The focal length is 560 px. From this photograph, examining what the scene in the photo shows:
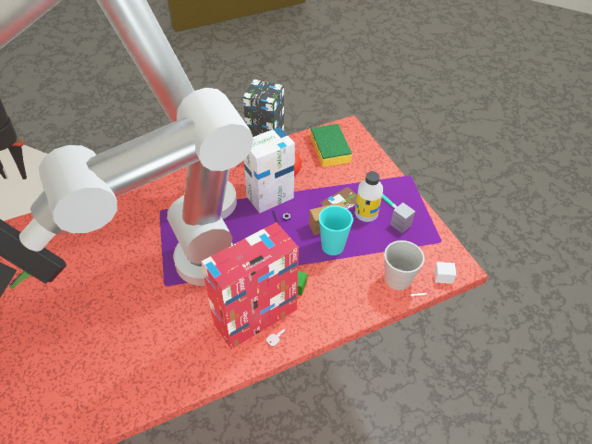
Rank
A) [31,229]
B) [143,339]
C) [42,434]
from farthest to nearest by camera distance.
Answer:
1. [143,339]
2. [42,434]
3. [31,229]

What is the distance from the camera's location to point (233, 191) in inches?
49.95

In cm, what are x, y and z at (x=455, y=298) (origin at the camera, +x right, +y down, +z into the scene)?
(63.9, 30.6, 223.0)

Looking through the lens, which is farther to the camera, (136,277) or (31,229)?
(136,277)

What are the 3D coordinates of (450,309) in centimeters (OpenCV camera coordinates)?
(60.8, 34.5, 219.6)

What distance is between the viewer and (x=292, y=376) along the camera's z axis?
78.99 inches

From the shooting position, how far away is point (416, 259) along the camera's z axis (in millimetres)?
1129

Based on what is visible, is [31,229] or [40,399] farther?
[40,399]

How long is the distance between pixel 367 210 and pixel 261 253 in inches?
14.62

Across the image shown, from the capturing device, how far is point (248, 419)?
1902mm

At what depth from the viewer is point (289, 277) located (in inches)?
39.49

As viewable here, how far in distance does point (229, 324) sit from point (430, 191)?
181.6 cm

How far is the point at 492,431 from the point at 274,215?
3.919 feet

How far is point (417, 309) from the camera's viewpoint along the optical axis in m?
1.133

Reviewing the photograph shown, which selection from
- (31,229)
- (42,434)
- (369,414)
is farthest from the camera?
(369,414)

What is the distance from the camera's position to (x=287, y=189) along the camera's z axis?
1.269 m

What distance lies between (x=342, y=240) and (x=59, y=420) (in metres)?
0.623

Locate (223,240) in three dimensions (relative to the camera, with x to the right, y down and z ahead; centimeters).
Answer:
(-14.0, 3.5, 107.4)

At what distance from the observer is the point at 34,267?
0.925m

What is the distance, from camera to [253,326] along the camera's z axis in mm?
1047

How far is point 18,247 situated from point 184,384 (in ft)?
1.216

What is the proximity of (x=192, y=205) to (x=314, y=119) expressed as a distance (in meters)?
2.001

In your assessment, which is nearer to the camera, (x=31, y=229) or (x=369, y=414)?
(x=31, y=229)
